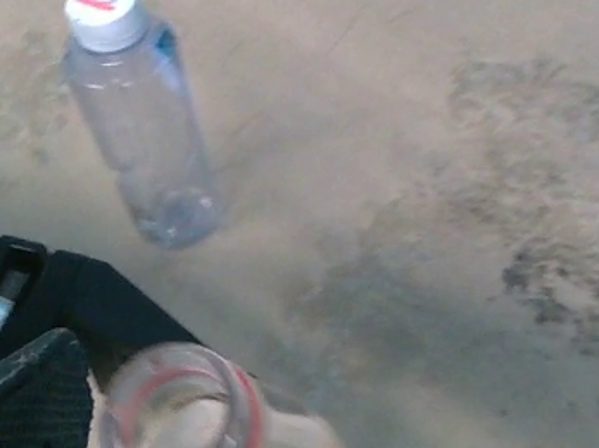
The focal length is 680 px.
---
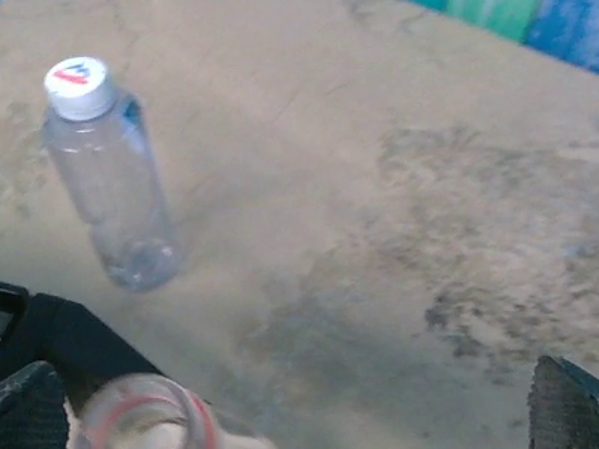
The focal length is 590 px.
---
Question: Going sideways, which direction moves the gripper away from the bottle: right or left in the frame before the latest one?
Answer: Right

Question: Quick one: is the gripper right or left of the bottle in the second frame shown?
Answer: Right

